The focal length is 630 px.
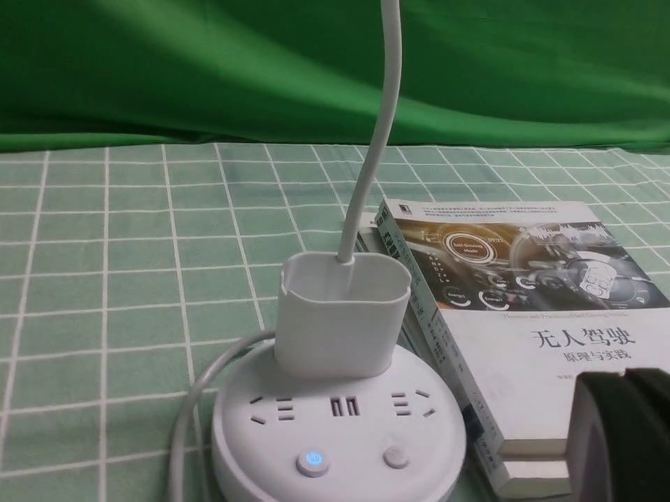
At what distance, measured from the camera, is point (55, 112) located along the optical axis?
586 mm

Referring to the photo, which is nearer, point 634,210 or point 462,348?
point 462,348

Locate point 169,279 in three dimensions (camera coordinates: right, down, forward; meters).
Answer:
(-0.118, 0.020, 0.461)

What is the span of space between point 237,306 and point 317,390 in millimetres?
122

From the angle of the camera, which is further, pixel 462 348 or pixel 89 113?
pixel 89 113

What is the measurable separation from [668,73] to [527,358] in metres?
0.53

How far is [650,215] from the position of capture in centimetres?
63.2

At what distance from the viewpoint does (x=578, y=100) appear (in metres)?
0.71

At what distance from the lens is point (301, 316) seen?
326 millimetres

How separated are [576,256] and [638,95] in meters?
0.36

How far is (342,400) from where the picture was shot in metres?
0.34

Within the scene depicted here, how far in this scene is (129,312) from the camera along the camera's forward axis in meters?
0.43

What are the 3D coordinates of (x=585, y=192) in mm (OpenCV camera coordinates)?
(267, -63, 659)

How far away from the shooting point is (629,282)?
1.515ft

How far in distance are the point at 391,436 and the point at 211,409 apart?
4.30 inches

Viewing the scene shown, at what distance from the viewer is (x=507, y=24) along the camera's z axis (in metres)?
0.64

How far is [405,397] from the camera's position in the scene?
348 mm

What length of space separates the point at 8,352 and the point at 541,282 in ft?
1.14

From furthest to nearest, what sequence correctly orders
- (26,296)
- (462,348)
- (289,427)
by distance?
(26,296) > (462,348) > (289,427)

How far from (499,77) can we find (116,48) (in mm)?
381

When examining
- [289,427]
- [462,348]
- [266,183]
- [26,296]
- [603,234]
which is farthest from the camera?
[266,183]

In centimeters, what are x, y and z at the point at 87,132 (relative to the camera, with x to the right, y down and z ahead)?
(-22.7, -10.9, 60.3)

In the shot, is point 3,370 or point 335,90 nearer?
point 3,370
